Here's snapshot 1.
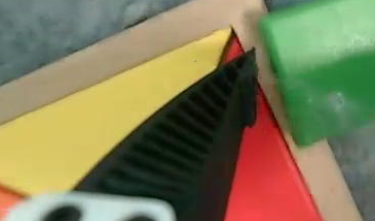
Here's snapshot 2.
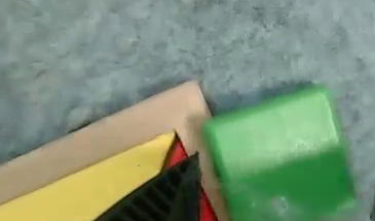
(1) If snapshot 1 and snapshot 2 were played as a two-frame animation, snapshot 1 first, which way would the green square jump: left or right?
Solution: left
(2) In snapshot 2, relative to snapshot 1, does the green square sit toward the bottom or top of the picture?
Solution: bottom
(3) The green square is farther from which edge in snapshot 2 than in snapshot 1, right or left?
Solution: right
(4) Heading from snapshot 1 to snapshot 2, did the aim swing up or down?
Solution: up
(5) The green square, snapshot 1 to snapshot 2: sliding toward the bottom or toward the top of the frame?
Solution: toward the bottom
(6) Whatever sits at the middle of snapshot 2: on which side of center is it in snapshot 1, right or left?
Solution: right
